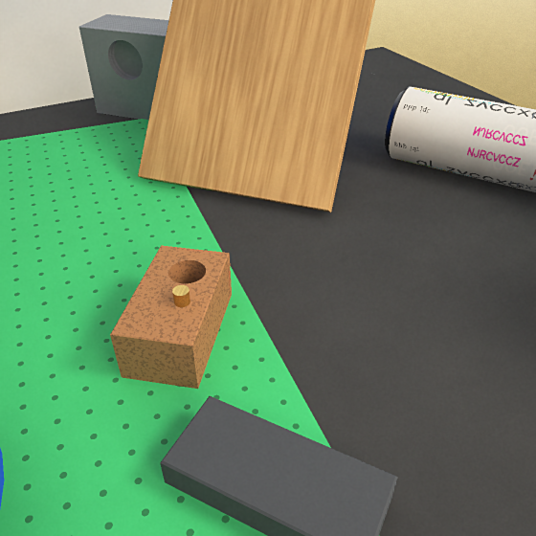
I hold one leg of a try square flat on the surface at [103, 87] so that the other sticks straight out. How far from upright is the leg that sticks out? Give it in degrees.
90
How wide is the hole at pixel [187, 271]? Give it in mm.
18
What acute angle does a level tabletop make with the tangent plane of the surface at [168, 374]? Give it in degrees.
90
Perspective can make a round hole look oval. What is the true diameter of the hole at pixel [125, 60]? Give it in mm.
32
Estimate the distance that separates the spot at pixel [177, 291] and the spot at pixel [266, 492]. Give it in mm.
95
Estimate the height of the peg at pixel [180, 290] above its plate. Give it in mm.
7
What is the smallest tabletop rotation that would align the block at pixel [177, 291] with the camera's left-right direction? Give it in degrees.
80
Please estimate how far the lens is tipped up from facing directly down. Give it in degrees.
51
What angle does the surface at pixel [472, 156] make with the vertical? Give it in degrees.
3
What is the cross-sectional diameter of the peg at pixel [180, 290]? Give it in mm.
7
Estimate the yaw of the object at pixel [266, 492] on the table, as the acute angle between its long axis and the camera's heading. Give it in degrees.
63
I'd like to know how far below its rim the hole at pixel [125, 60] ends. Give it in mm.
9
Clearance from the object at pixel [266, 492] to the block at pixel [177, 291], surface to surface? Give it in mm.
17
